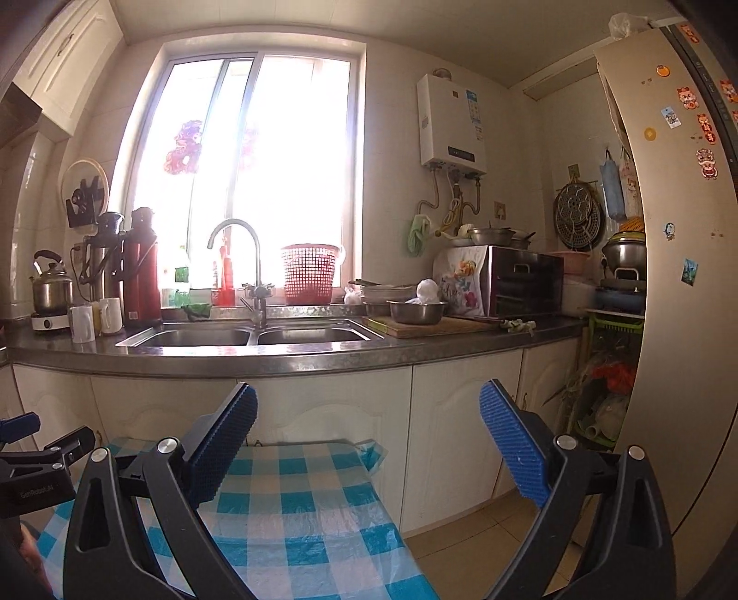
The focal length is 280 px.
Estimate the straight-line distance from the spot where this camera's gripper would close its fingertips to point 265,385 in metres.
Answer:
0.488

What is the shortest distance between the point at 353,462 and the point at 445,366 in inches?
12.93

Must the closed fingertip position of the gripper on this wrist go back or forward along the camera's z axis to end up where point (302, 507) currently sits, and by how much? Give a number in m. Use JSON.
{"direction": "forward", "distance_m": 0.233}

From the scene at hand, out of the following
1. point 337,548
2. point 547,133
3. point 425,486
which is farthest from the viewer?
point 547,133

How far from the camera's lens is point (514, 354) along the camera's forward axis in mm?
772

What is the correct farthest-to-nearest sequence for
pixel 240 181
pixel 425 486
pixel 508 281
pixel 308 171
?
pixel 308 171, pixel 240 181, pixel 508 281, pixel 425 486

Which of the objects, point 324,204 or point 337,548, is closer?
point 337,548

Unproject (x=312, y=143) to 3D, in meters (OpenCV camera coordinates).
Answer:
(-0.272, -0.747, 1.144)

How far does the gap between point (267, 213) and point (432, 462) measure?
1122 millimetres

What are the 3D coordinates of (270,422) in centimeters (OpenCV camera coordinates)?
(-21.8, 25.4, 55.4)

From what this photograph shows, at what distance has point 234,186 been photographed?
41.02 inches

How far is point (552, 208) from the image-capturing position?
1.340m

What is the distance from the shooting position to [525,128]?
1315 millimetres

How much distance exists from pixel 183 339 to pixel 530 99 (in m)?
2.268

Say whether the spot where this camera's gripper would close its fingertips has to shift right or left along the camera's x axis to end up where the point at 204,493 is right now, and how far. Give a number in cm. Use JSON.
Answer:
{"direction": "left", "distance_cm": 5.4}

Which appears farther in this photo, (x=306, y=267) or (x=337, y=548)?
(x=306, y=267)

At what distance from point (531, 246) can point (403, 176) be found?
84.6 cm

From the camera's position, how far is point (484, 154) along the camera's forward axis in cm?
115.6

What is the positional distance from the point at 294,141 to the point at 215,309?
81.5 cm

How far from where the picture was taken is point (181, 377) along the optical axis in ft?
1.580

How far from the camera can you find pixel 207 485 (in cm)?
6.6

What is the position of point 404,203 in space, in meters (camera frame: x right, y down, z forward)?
(0.144, -0.439, 1.165)

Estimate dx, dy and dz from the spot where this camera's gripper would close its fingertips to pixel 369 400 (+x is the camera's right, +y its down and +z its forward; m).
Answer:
(-0.004, 0.183, 0.499)

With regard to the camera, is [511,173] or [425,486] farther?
[511,173]

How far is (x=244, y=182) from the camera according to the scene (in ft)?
3.500

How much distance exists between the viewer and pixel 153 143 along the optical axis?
2.884ft

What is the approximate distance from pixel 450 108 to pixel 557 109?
836 mm
